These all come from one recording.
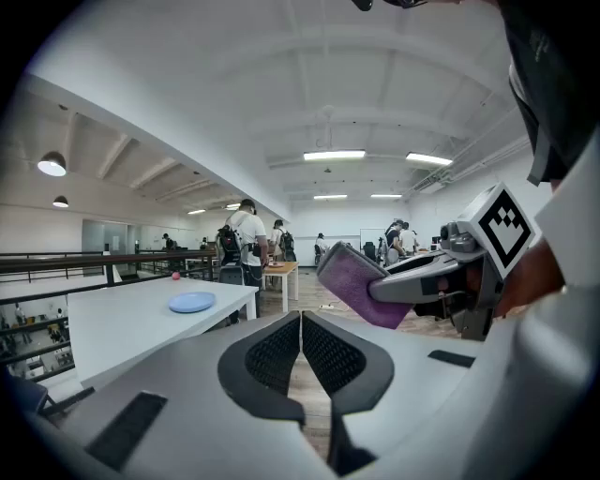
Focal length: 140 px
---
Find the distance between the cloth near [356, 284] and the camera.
0.16 meters
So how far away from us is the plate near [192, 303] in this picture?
0.58 meters
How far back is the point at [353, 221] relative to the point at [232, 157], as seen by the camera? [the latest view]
3.54 meters
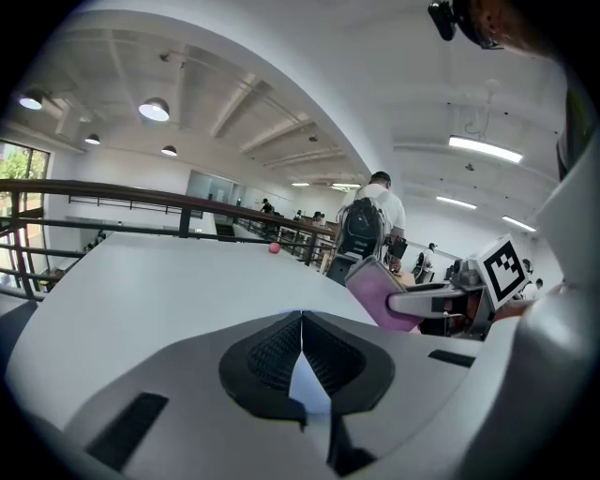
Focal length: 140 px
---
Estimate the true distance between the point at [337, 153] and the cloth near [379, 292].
4.62 meters
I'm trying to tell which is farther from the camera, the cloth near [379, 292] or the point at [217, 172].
The point at [217, 172]
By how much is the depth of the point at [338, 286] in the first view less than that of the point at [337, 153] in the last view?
3.55 meters
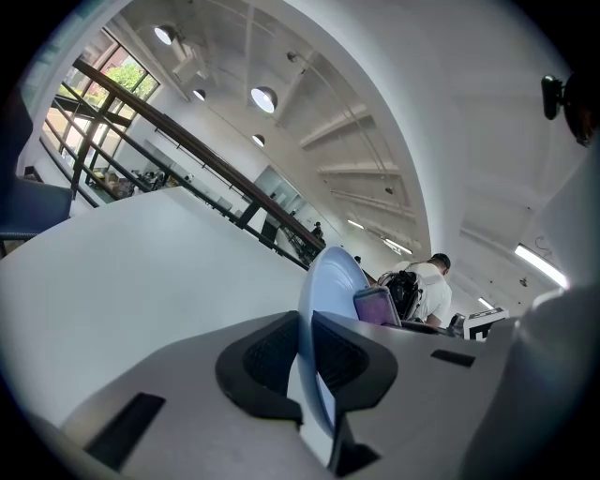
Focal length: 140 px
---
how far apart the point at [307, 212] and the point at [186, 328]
6.48 meters
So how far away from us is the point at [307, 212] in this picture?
6.42 meters
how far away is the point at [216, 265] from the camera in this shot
0.38 meters
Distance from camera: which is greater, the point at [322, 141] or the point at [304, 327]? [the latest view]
The point at [322, 141]
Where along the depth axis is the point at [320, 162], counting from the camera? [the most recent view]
5.44 meters
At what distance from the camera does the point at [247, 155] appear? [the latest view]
4.81 meters
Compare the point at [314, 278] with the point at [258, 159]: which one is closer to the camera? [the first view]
The point at [258, 159]
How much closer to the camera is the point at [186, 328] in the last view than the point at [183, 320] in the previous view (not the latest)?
0.04 meters
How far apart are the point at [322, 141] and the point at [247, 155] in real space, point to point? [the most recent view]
2.86 meters
